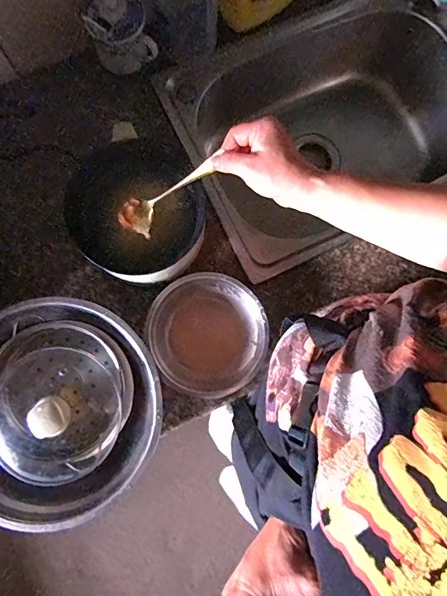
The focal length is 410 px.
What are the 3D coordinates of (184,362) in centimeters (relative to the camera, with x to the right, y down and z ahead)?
(-5.9, 9.4, 60.8)

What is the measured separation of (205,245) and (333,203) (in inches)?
10.22

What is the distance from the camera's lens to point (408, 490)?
8.54 inches

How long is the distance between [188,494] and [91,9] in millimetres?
1206

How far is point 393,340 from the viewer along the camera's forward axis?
1.000 feet

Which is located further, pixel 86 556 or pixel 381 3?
pixel 86 556

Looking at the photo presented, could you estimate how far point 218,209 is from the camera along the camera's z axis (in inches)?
24.78

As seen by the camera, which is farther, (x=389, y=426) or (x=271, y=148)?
(x=271, y=148)

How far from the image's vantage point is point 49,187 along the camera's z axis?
608 mm

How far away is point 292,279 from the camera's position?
631 mm

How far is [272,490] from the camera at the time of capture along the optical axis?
389mm

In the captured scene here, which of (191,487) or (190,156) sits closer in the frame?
(190,156)

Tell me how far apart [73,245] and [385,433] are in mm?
509

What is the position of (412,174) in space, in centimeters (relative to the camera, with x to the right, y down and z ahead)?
(39.7, -26.2, 87.0)

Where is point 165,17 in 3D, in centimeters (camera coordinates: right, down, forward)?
(-8.7, -41.7, 58.5)

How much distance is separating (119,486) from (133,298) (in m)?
0.251

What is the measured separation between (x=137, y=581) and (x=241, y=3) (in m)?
1.398

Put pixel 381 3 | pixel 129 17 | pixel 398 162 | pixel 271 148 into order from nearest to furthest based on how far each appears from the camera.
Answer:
pixel 271 148 < pixel 129 17 < pixel 381 3 < pixel 398 162

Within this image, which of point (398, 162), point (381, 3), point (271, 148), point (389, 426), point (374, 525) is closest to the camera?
point (374, 525)

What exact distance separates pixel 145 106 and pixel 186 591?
1.251 meters

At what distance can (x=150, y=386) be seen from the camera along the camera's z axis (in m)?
0.533

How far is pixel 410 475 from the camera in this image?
22.0 cm

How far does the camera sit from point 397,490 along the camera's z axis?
0.725 ft
